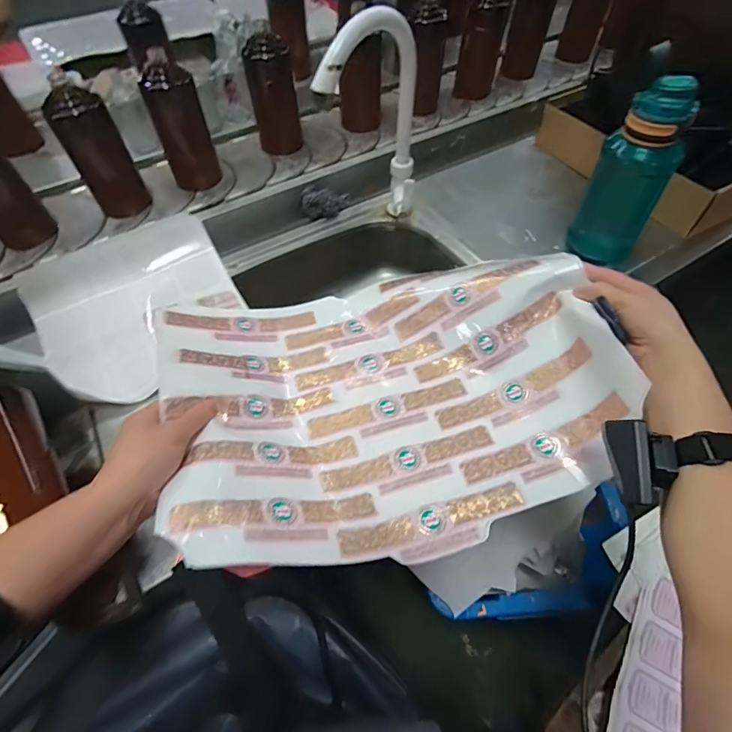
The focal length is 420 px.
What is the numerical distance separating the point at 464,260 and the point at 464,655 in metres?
0.852

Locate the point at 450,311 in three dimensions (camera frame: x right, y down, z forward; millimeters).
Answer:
(105, -67, 519)

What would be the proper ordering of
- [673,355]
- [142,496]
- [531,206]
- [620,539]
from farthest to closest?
[531,206] > [620,539] > [673,355] > [142,496]

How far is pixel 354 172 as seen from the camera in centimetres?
76.1

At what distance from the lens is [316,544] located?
377 millimetres

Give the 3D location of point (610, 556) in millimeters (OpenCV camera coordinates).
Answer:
(378, 294, 646)

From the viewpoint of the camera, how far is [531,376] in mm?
478

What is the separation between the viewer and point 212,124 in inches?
32.21

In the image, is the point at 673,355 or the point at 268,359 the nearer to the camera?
the point at 673,355

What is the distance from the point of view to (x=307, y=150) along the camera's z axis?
80.3cm

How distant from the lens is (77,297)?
0.612 meters

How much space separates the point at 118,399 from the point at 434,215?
55.6cm

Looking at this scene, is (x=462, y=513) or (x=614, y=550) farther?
(x=614, y=550)

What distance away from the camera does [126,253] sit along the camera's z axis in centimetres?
64.2

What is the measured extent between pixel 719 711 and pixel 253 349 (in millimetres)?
503

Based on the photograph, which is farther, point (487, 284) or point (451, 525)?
point (487, 284)

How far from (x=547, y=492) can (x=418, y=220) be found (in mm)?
481

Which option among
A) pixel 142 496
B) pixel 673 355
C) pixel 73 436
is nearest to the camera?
pixel 142 496

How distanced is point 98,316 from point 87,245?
130 mm

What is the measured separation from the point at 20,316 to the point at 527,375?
27.94 inches

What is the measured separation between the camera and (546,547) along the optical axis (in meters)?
0.721

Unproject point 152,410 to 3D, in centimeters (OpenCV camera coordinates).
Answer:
(-20.8, 4.4, 40.9)

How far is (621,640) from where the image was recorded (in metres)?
0.595
